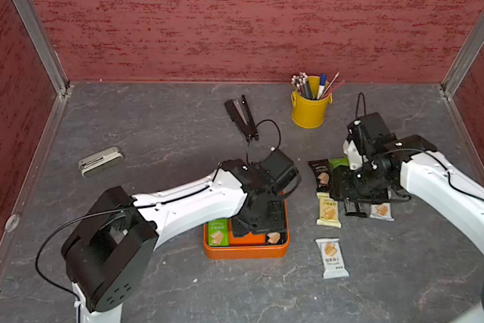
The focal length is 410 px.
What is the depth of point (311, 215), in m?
0.962
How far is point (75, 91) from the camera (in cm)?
122.6
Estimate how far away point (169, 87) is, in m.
1.234
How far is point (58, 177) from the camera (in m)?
1.046
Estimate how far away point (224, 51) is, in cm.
117.7
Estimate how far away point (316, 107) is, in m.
1.083
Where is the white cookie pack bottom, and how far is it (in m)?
(334, 265), 0.876 m
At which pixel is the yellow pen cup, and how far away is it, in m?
(310, 114), 1.109 m
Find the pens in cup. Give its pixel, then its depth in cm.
(318, 86), 109.4 cm
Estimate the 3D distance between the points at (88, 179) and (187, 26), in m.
0.478
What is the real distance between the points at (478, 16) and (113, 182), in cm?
104.9
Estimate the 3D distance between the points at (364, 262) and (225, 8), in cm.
70.0
